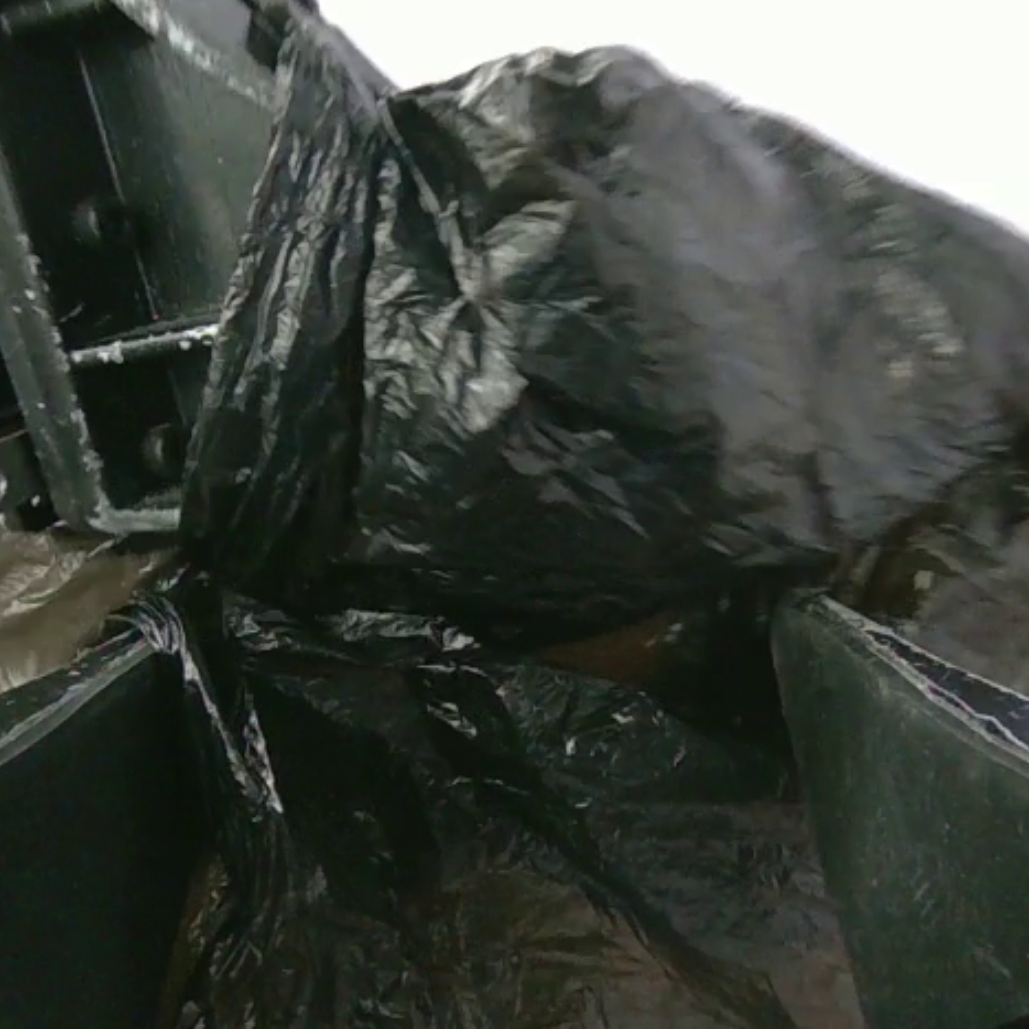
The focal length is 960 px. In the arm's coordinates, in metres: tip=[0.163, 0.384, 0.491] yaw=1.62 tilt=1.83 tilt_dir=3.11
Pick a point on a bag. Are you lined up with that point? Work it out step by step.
Bag: pixel (684, 347)
Spot straight below the gripper: (502, 610)
Gap right in the picture ~ 0.035 m
Gap up in the picture ~ -0.020 m (measured in the arm's xy plane; from this camera angle, the point appears above the landing spot)
Picture right, in the arm's axes = (cos(yaw), sin(yaw)) = (cos(1.62), sin(1.62)) = (-0.049, 0.999)
Picture up, in the arm's axes = (-sin(yaw), cos(yaw)) = (-0.999, -0.049)
Move = gap right * picture right + gap up * picture up = 0.035 * (-0.049, 0.999) + (-0.020) * (-0.999, -0.049) = (0.018, 0.036) m
Goal = tip + move = (0.163, 0.384) + (0.018, 0.036) = (0.181, 0.420) m
Distance to move = sqrt(0.018**2 + 0.036**2) = 0.040 m
Lined up (within 0.02 m)? 0.040 >= 0.02, so no
